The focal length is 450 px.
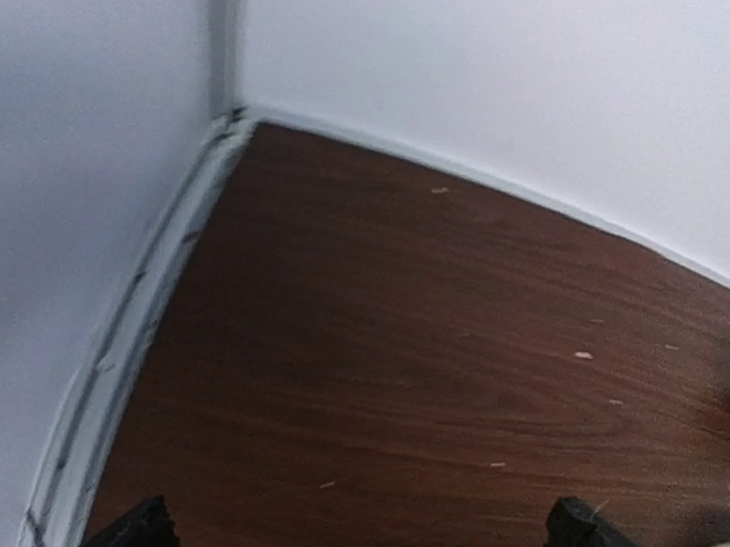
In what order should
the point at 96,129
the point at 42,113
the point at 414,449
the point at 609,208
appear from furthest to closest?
the point at 609,208, the point at 414,449, the point at 96,129, the point at 42,113

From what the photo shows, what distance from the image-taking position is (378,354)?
0.340m

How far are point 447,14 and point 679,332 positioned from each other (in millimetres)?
422

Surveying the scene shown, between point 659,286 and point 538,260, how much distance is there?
7.15 inches

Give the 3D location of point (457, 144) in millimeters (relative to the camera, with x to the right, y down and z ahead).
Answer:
(101, -141, 474)

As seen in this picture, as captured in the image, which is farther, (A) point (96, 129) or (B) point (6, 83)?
(A) point (96, 129)

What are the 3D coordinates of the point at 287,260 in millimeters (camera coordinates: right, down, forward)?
(-64, -11, 368)

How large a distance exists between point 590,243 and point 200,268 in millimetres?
406

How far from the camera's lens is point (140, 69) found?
11.45 inches

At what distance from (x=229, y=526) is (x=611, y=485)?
1.010 feet

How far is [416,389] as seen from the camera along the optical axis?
33.1 cm

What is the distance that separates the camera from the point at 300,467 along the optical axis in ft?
0.926

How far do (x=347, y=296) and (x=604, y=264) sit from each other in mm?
297

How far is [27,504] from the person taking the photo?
237 mm

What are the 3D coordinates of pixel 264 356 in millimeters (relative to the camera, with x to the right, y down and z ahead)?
(-73, 60, 319)

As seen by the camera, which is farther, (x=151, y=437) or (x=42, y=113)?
(x=151, y=437)

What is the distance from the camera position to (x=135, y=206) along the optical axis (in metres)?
0.355

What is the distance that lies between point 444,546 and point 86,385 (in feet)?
0.941

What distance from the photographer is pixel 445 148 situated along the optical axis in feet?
1.577

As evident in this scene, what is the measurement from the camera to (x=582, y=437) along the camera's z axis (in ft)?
1.111

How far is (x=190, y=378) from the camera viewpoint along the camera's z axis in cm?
29.7

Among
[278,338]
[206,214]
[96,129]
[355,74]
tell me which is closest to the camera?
[96,129]

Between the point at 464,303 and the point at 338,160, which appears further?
the point at 338,160
